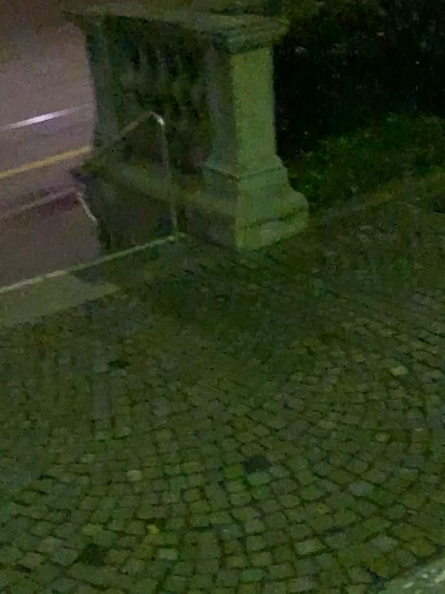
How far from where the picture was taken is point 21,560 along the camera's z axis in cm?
360

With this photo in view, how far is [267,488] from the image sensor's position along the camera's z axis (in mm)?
3906

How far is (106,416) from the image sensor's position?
460 cm

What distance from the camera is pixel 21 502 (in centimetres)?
397

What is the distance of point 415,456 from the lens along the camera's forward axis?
13.2ft

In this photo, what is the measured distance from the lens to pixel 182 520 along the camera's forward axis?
148 inches

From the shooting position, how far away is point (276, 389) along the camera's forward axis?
4706mm

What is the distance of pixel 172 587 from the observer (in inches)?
133
